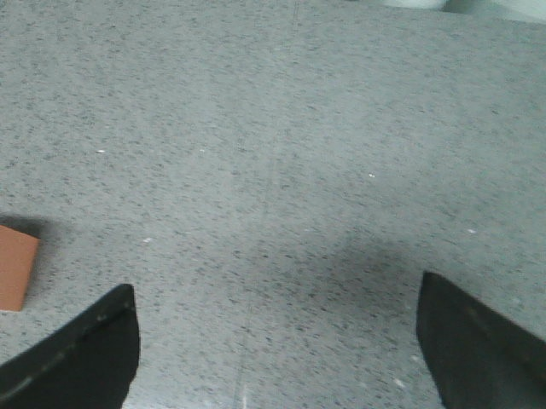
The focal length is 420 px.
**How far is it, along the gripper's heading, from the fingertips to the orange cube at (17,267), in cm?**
Counting only the direction the gripper points, the orange cube at (17,267) is ahead of the jaw tips by 18.7cm.

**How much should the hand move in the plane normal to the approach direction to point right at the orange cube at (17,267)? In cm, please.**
In the gripper's own frame, pointing the fingers straight at the orange cube at (17,267) calls for a shift of 20.0cm left and 9.6cm down.

